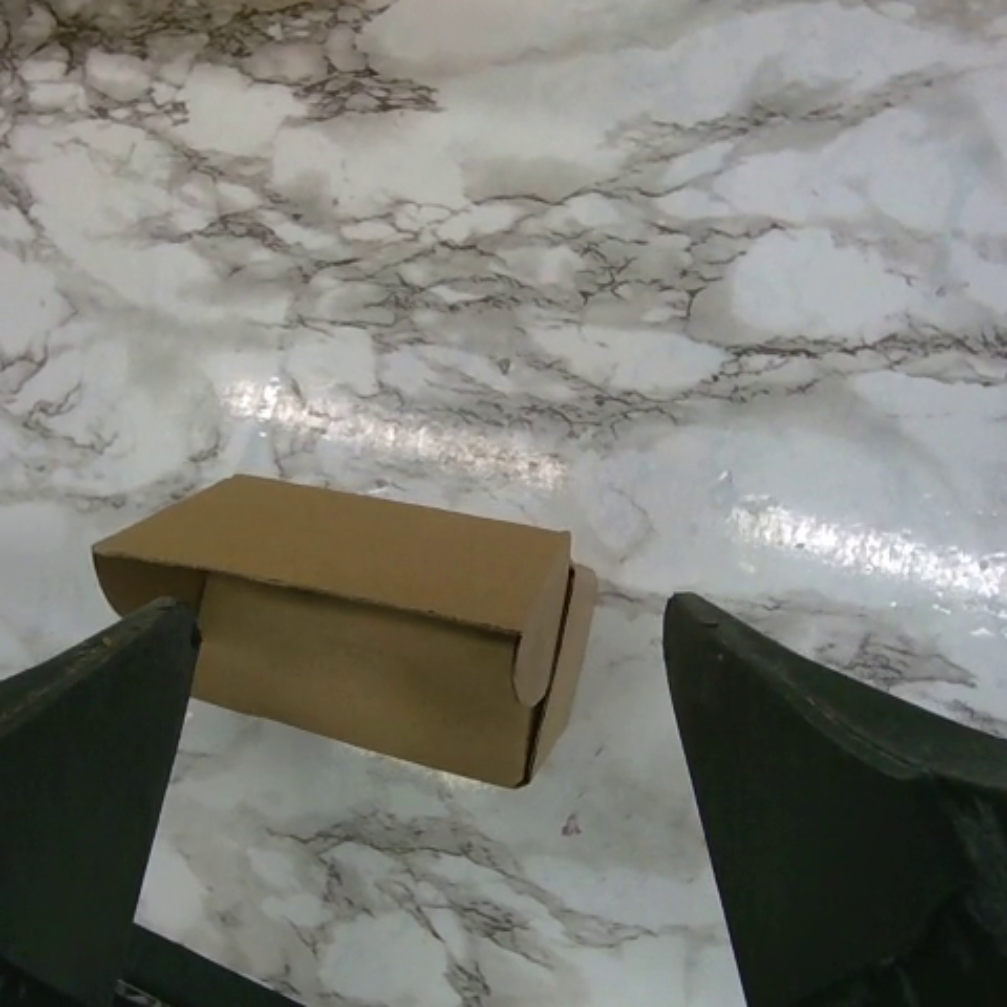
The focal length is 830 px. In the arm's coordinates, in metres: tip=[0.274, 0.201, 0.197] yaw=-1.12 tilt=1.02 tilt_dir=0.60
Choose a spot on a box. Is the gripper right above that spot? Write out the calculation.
Box: pixel (418, 634)
Where the gripper would land: (462, 616)
Error right in the image ≈ -0.023 m
Error up in the image ≈ -0.004 m
Image right, in the arm's axes = (cos(yaw), sin(yaw)) = (cos(-1.12), sin(-1.12)) = (0.436, -0.900)
Image up, in the arm's axes = (-sin(yaw), cos(yaw)) = (0.900, 0.436)
Move = error right × image right + error up × image up = -0.023 × (0.436, -0.900) + (-0.004) × (0.900, 0.436) = (-0.014, 0.019) m
Goal = tip + move = (0.274, 0.201) + (-0.014, 0.019) = (0.260, 0.220) m
Distance to move = √((-0.014)² + 0.019²) = 0.024 m
Lined up (within 0.02 m)? 0.024 ≥ 0.02, so no
